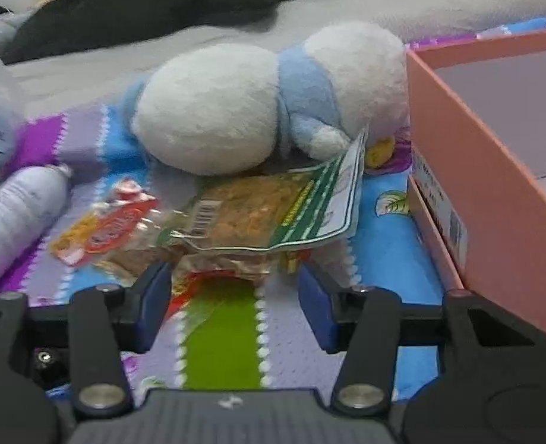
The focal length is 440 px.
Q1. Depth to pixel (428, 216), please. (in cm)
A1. The depth is 25.0 cm.

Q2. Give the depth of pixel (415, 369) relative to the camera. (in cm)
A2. 20.5 cm.

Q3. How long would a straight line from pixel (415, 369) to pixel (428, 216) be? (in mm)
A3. Looks like 91 mm.

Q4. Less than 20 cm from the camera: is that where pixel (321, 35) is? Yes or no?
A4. no

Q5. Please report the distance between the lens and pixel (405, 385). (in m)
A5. Roughly 0.200 m.

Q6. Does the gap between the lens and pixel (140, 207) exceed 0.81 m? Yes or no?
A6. no

